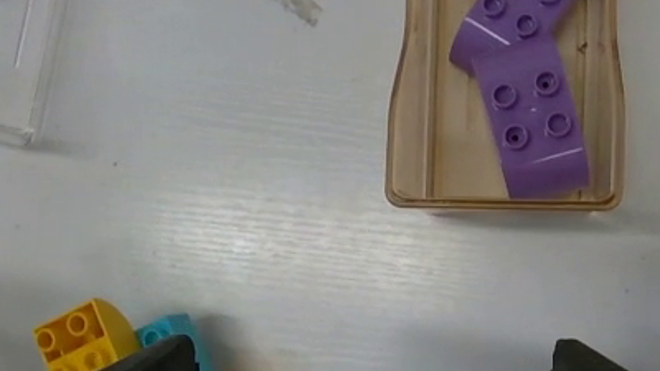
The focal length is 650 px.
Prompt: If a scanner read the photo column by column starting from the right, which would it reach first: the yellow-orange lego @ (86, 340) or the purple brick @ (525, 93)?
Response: the purple brick

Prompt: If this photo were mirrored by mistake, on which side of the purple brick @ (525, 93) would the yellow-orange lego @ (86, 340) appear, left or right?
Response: right

